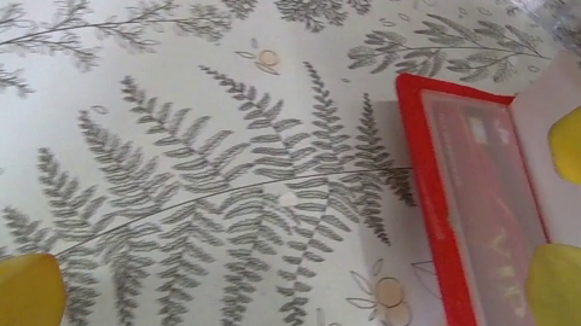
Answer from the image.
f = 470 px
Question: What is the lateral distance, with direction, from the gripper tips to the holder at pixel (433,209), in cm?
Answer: That's 4.7 centimetres to the right.

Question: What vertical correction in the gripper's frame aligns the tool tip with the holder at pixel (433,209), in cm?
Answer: It's 2.9 centimetres down.

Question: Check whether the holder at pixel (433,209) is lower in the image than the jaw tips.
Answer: No.

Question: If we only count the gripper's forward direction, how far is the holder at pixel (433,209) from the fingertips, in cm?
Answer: Roughly 5.5 centimetres ahead of the tips.

